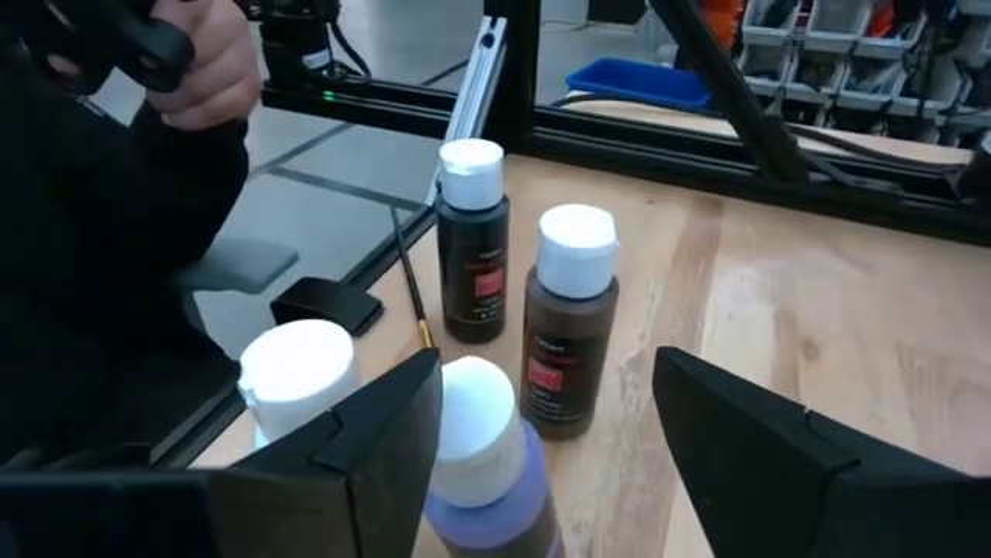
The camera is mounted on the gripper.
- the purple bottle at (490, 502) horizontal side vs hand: Left.
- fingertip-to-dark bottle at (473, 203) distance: 12 cm.
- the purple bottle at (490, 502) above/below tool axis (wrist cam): 3 cm down.
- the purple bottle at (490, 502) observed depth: 11 cm.
